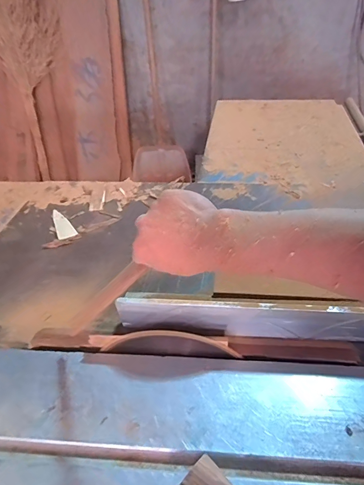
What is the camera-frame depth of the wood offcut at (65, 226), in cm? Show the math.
Edge pixels: (53, 209), (74, 237)
Real size across the line of sight ≈ 8.7 cm
Size in pixels = sqrt((74 - 53)^2 + (237 - 209)^2) = 35 px
Focal length ≈ 340 px
Depth = focal length * real size / size in pixels = 340 * 8.7 / 35 = 84.5 cm
